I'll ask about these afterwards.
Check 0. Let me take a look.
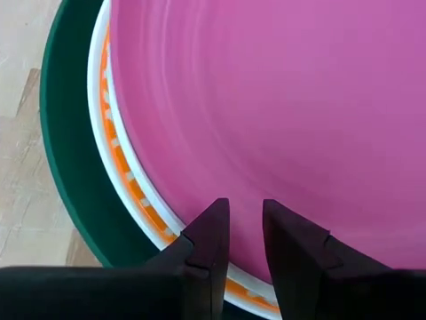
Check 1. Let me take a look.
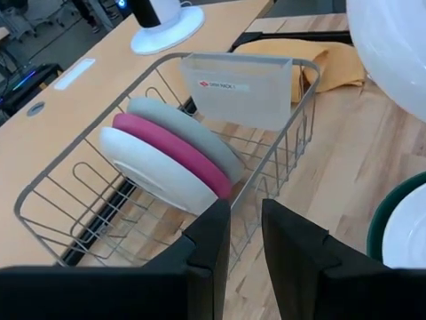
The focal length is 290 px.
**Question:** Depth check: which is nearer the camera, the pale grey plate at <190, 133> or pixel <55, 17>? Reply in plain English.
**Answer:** Depth-wise, of the pale grey plate at <190, 133> and pixel <55, 17>, the nearer is the pale grey plate at <190, 133>.

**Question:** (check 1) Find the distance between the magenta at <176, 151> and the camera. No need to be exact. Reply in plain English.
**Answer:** The distance from the camera to the magenta at <176, 151> is 33 centimeters.

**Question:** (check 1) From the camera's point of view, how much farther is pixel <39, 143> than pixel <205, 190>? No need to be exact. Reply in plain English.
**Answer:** The camera's distance to pixel <39, 143> is greater than its distance to pixel <205, 190> by 50 centimeters.

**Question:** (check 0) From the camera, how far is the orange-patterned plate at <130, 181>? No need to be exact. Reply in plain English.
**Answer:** As far as I can tell, the orange-patterned plate at <130, 181> is 11 centimeters from the camera.

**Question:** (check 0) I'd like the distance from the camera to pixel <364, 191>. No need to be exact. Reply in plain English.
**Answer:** The range from the camera to pixel <364, 191> is 12 centimeters.

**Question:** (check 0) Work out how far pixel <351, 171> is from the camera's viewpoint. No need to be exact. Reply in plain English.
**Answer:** The distance from the camera to pixel <351, 171> is 12 centimeters.

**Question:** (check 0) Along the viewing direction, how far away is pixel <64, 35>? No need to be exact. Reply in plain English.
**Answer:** The camera's distance to pixel <64, 35> comes out to 13 centimeters.

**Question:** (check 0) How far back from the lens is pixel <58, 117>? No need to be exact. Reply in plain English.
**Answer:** Pixel <58, 117> lies at roughly 12 centimeters from the camera.

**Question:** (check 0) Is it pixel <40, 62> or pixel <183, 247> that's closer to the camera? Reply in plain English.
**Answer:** Of the two, pixel <40, 62> and pixel <183, 247>, the one nearest the camera is pixel <183, 247>.

